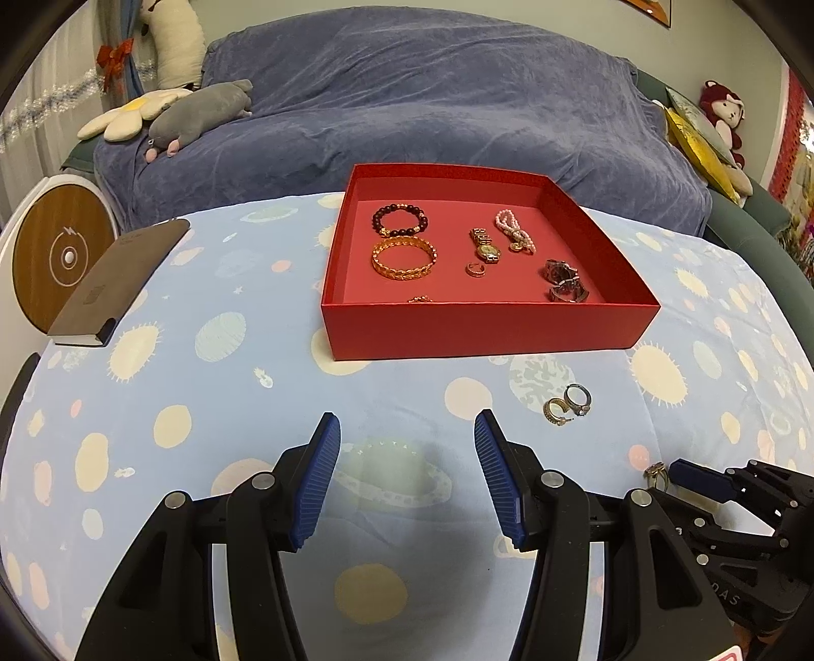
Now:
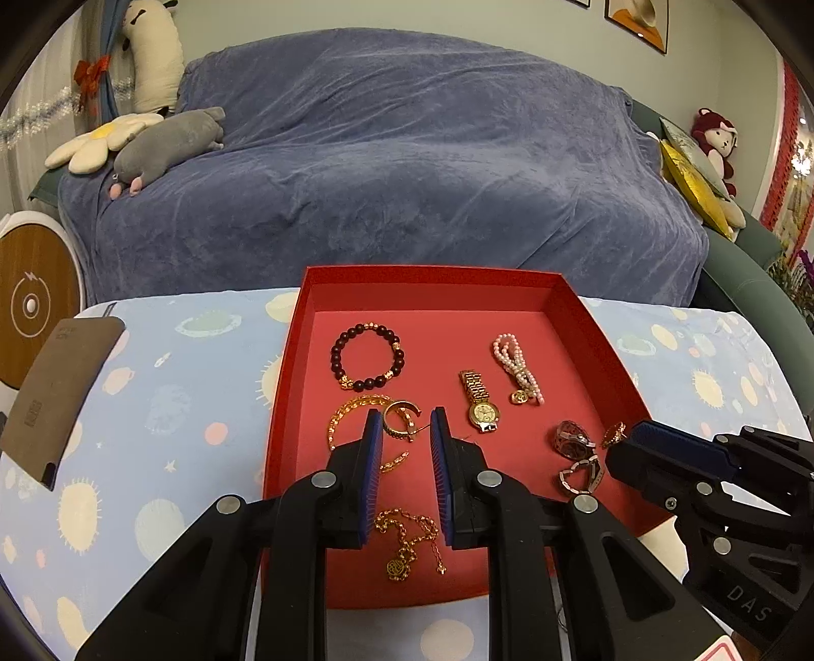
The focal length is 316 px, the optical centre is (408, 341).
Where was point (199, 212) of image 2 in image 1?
[237, 165]
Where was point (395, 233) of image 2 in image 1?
hidden
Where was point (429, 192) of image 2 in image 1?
[445, 143]
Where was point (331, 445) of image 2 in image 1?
[375, 265]
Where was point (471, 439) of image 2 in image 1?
[480, 265]
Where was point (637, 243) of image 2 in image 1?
[639, 194]
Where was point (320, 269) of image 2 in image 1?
[364, 166]
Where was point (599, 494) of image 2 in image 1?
[588, 313]
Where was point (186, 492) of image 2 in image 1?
[251, 304]
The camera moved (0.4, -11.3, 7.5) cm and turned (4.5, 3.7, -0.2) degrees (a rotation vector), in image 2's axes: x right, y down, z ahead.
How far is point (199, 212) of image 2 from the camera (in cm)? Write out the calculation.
Match in image 1: (237, 165)
Lens distortion: too large to triangulate
Estimated depth ~ 58.7 cm
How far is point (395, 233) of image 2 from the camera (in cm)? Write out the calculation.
Match in image 1: hidden, so can't triangulate
Estimated depth ~ 67.8 cm
